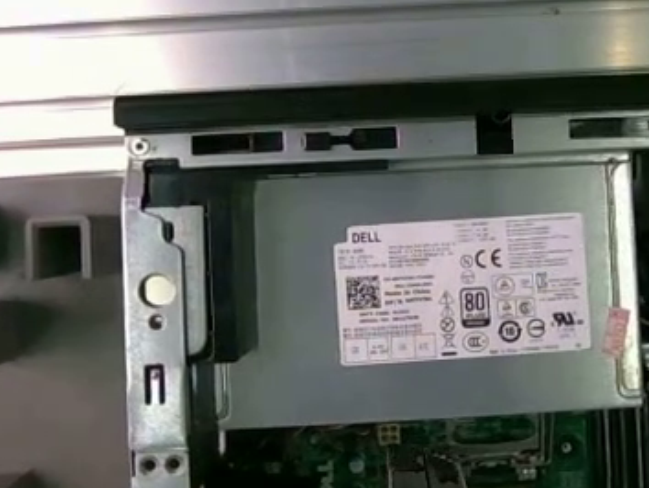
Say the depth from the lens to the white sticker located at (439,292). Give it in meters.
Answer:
0.221
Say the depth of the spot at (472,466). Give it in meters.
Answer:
0.360
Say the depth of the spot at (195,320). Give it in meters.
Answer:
0.213
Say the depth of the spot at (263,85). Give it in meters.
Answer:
0.380
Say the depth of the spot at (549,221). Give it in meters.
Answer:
0.218
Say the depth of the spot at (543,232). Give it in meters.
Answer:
0.218
